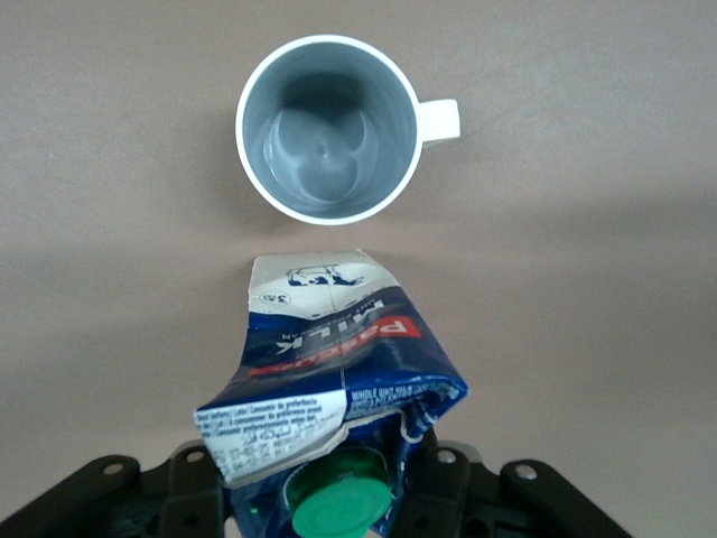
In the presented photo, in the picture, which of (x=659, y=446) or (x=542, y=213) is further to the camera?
(x=659, y=446)

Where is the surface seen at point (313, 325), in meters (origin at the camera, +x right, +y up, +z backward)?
(-0.017, -0.018, -0.148)

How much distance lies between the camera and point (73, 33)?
250 mm

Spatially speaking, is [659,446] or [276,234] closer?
[276,234]

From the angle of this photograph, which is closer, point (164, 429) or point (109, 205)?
point (109, 205)

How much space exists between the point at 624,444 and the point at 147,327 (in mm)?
378

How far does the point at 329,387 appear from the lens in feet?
0.34

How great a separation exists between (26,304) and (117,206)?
87 mm

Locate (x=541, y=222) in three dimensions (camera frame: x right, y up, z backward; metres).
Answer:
(0.127, 0.036, -0.306)

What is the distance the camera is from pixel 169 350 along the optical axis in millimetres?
293

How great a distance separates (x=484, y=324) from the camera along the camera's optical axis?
0.32 metres

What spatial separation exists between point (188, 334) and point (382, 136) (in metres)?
0.18

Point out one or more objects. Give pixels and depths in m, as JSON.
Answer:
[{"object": "cup", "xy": [329, 129], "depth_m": 0.269}, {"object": "milk", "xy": [336, 348], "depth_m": 0.128}]

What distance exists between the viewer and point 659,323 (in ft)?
1.09

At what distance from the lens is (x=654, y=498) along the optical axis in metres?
0.36

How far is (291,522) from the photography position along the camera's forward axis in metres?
0.11

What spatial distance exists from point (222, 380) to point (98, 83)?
202 millimetres

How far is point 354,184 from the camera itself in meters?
0.27
